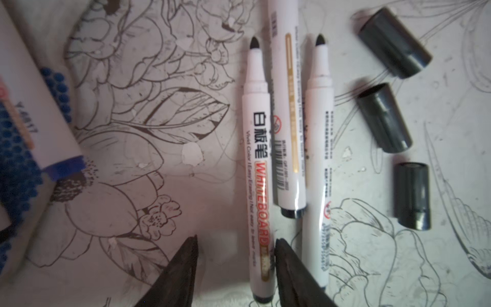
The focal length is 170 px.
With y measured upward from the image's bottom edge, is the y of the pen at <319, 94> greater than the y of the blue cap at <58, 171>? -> yes
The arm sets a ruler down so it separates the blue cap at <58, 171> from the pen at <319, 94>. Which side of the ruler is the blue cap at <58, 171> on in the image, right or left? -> left
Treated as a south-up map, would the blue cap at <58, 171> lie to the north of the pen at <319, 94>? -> yes
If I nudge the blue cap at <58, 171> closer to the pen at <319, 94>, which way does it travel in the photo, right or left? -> right
